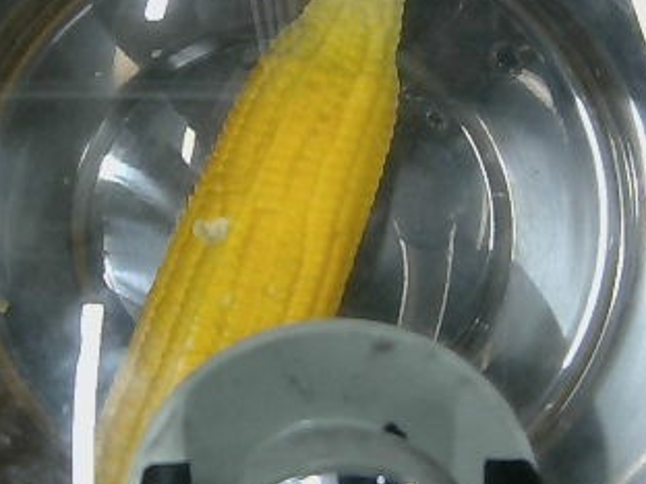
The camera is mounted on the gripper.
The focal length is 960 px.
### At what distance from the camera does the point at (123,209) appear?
about 28.7 centimetres

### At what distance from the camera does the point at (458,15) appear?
about 24.3 centimetres

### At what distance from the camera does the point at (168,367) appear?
about 24.9 centimetres

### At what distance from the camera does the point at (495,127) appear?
about 27.1 centimetres

